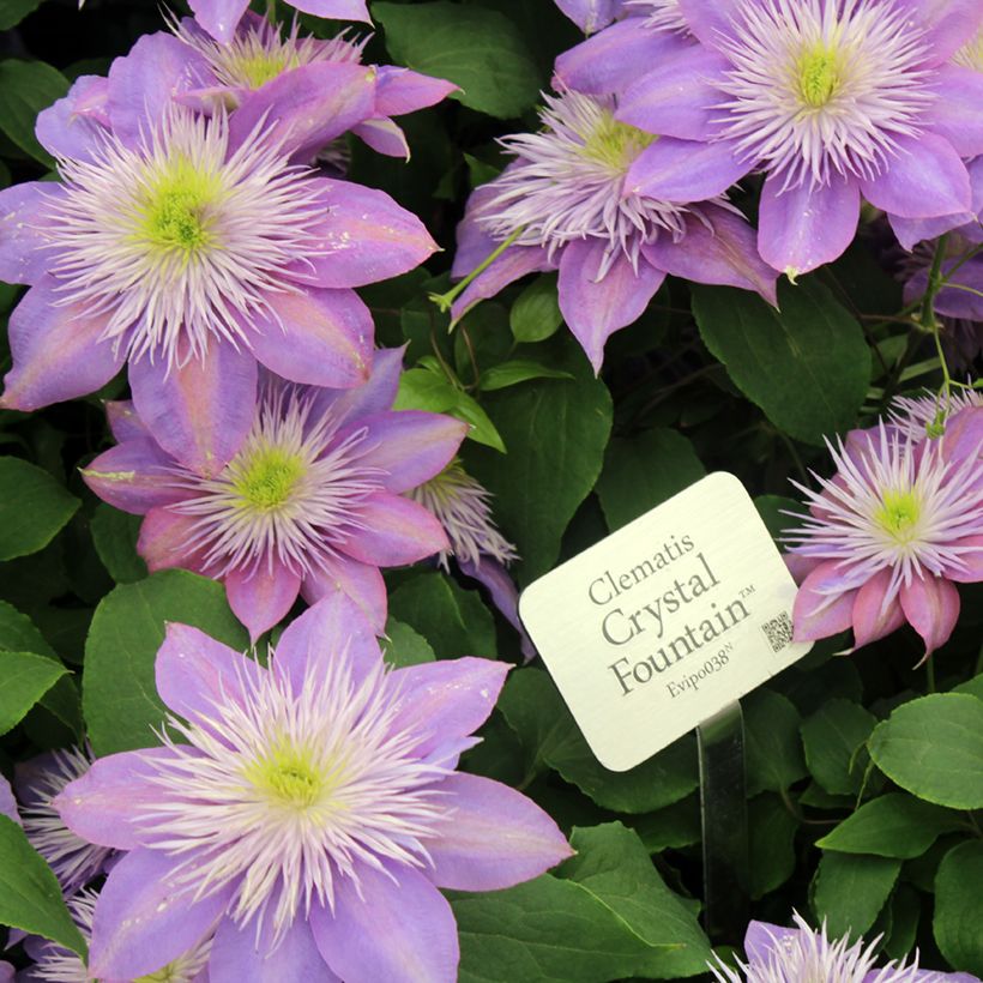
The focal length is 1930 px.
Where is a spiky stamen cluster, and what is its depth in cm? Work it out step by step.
Position in the image: (295, 791)
Endpoints: (146, 842), (424, 739)
Apparent size = sqrt((424 - 146)^2 + (842 - 739)^2) = 296 px
Real size: about 6.5 cm
Distance = focal length * real size / apparent size = 1930 * 6.5 / 296 = 42.4 cm
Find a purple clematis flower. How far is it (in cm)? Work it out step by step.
Position in the image: (291, 496)
Endpoints: (101, 496), (453, 453)
Apparent size = sqrt((453 - 101)^2 + (496 - 453)^2) = 355 px
Real size: about 9.3 cm
Distance = focal length * real size / apparent size = 1930 * 9.3 / 355 = 50.6 cm
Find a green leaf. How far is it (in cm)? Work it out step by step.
Position in the image: (544, 457)
Endpoints: (523, 584), (573, 342)
Apparent size = sqrt((573 - 523)^2 + (584 - 342)^2) = 247 px
Real size: about 7.0 cm
Distance = focal length * real size / apparent size = 1930 * 7.0 / 247 = 54.7 cm
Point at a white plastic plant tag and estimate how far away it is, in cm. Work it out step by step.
Position in the image: (665, 620)
Endpoints: (572, 711), (764, 524)
Apparent size = sqrt((764 - 572)^2 + (711 - 524)^2) = 268 px
Real size: about 7.0 cm
Distance = focal length * real size / apparent size = 1930 * 7.0 / 268 = 50.4 cm
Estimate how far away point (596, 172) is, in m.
0.517
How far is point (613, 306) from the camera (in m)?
0.505
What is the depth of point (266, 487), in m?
0.503
